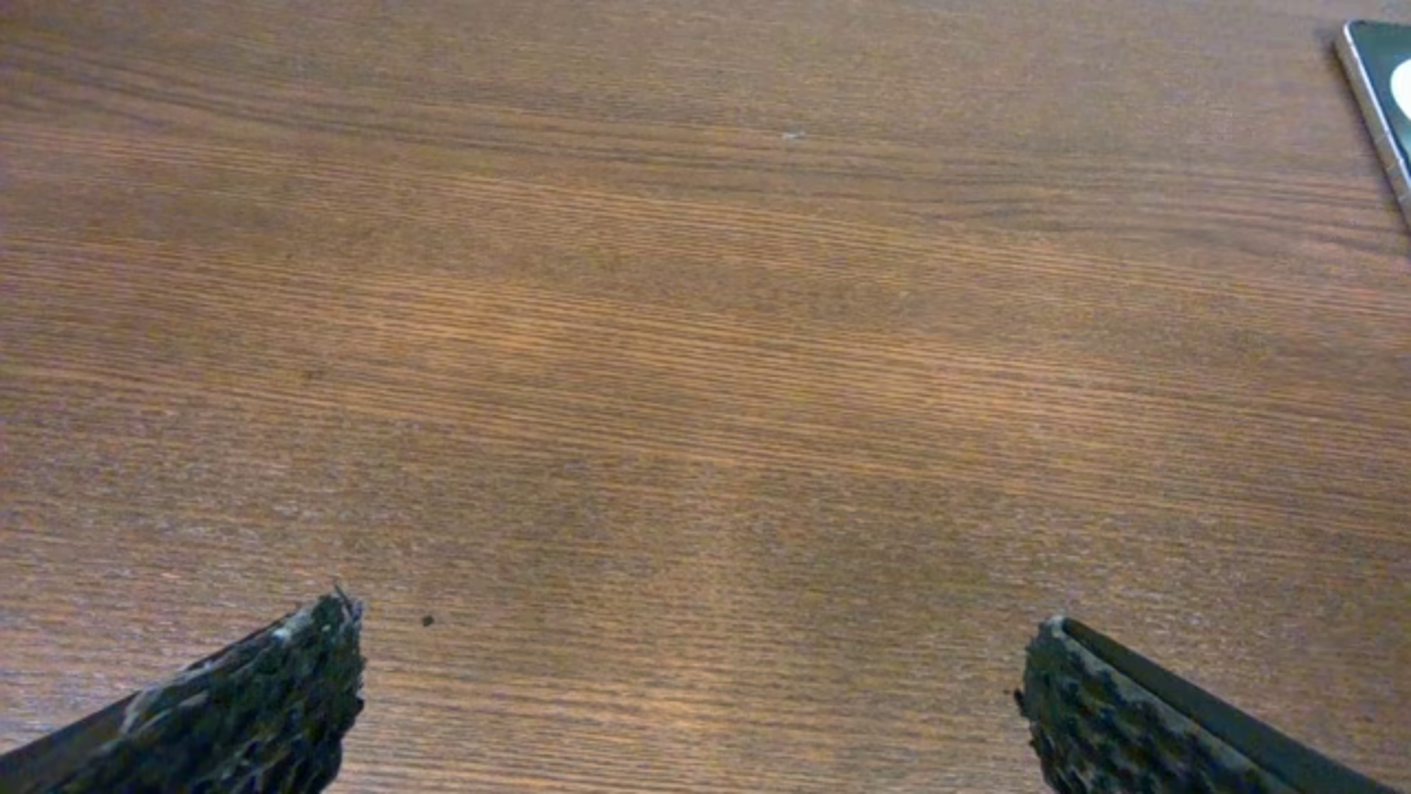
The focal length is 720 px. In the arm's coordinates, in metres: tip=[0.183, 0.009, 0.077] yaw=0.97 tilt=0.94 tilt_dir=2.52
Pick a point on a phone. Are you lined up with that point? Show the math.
Phone: pixel (1374, 43)
Spot straight below the gripper: (688, 708)
Error right in the picture ≈ 0.280 m
Error up in the picture ≈ 0.258 m
Picture right, in the arm's axes = (cos(yaw), sin(yaw)) = (cos(0.97), sin(0.97)) = (0.565, 0.825)
Picture up, in the arm's axes = (-sin(yaw), cos(yaw)) = (-0.825, 0.565)
Move = error right · picture right + error up · picture up = 0.280 · (0.565, 0.825) + 0.258 · (-0.825, 0.565) = (-0.055, 0.377) m
Goal = tip + move = (0.183, 0.009) + (-0.055, 0.377) = (0.128, 0.386) m
Length of the move = √((-0.055)² + 0.377²) = 0.381 m
Lined up (within 0.02 m)? 0.381 ≥ 0.02, so no
